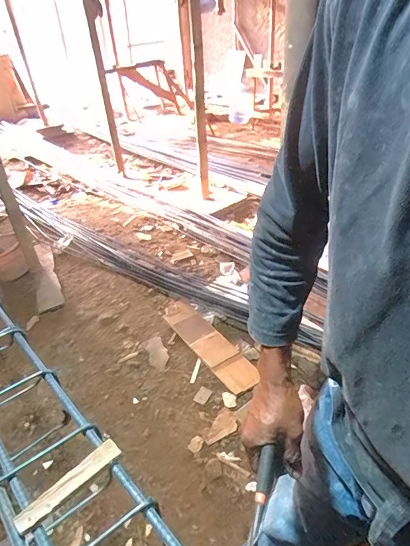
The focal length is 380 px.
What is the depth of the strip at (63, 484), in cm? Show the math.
Edge pixels: (16, 529), (116, 445)
Actual size: about 17.4 cm
Apparent size = sqrt((116 - 16)^2 + (529 - 445)^2) = 131 px
Depth = focal length * actual size / apparent size = 380 * 17.4 / 131 = 50.5 cm
